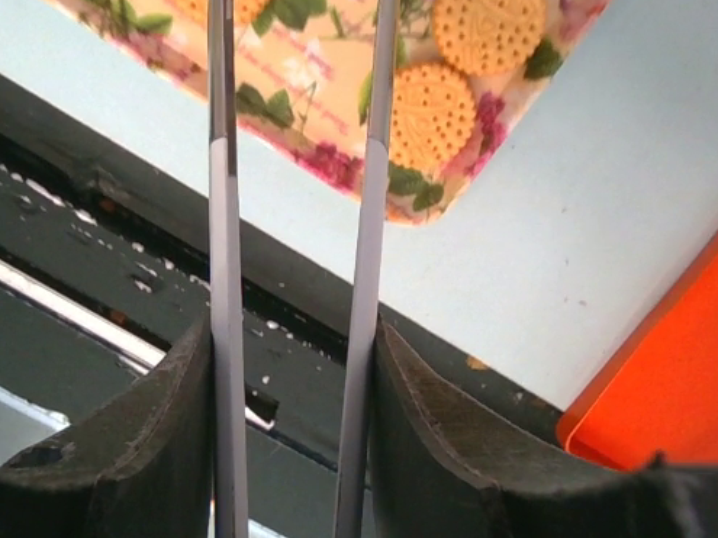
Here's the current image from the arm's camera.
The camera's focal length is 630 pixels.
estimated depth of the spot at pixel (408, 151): 28.7 cm
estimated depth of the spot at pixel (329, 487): 36.5 cm
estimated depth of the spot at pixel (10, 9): 27.1 cm
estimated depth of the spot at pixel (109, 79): 28.4 cm
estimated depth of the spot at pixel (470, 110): 28.2 cm
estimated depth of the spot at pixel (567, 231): 31.9 cm
